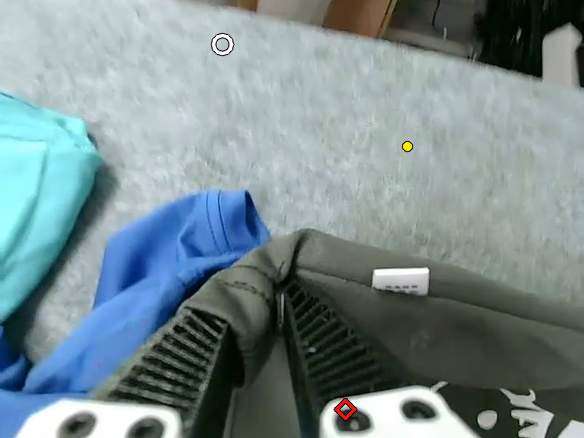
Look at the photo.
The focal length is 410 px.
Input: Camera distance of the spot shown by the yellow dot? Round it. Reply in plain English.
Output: About 26 centimeters.
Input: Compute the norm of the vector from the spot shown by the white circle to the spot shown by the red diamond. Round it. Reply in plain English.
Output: About 26 centimeters apart.
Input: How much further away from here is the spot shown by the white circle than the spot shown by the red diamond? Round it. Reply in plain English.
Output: It's 21 centimeters farther away.
